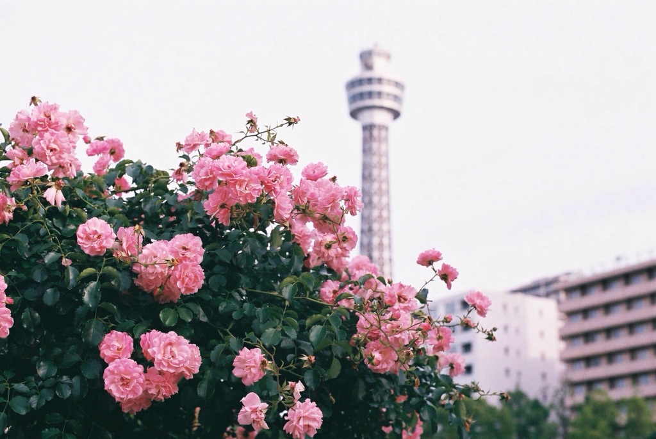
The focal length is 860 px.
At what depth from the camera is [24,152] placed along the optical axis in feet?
17.8

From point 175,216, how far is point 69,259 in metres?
0.97

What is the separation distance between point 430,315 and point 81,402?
7.63 ft

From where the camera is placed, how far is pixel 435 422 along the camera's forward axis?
6047mm

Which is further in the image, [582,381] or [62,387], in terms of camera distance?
[582,381]

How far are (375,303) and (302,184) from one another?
35.2 inches

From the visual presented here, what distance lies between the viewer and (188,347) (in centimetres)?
469

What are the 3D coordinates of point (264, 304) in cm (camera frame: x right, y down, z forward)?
(-39, 52, 529)

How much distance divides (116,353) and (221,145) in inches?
59.6

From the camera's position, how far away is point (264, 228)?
546cm

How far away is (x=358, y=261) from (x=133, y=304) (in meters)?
1.84

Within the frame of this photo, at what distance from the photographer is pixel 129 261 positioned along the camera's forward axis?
4934 mm

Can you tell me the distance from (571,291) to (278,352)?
221 ft

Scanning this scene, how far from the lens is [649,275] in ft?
205

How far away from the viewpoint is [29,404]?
4.71m

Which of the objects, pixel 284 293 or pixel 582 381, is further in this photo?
pixel 582 381

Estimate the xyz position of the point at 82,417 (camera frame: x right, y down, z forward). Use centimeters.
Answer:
(-142, 115, 499)

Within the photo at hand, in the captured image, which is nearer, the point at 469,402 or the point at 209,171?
the point at 209,171

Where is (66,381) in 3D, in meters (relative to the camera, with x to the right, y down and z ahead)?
(-1.46, 0.91, 4.82)

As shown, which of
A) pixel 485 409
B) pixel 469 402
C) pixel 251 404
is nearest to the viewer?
pixel 251 404

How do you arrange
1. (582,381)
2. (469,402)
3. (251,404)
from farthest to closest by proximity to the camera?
(582,381) > (469,402) > (251,404)

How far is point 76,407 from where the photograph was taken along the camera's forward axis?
5004mm

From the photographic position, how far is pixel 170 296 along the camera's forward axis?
507 centimetres
